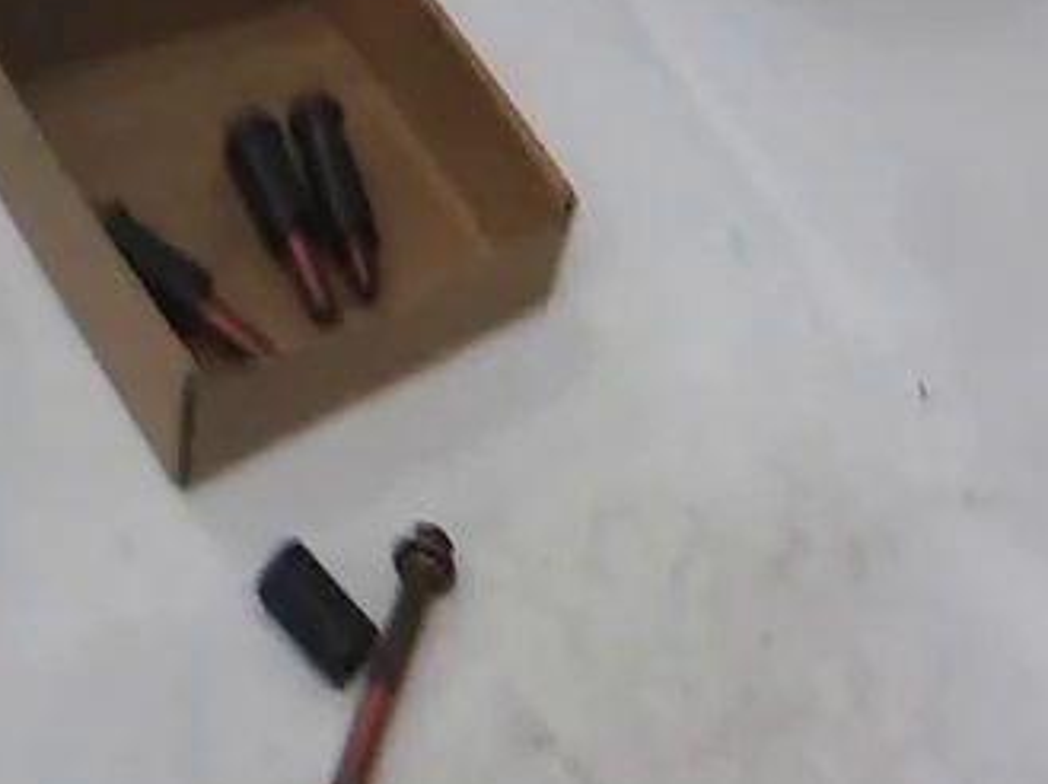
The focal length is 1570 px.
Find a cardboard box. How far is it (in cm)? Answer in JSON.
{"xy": [109, 46], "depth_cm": 46.1}
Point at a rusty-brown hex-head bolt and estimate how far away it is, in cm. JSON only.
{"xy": [422, 559], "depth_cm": 40.3}
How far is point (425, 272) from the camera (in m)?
0.454
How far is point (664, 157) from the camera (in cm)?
52.0
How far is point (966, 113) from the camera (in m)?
0.581
